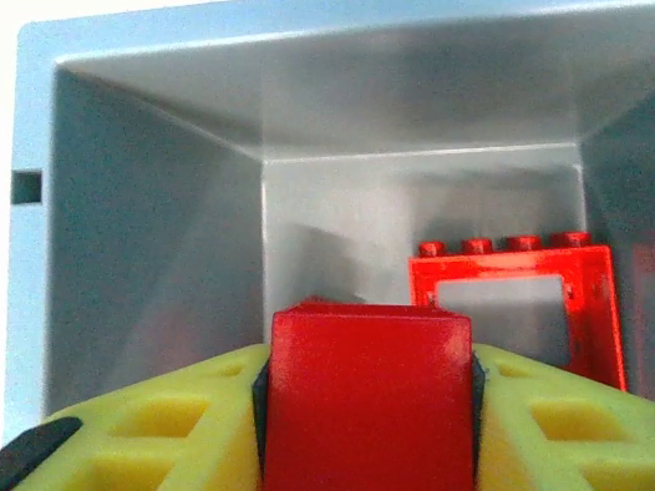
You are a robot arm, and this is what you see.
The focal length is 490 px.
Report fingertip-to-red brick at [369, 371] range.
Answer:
0.016 m
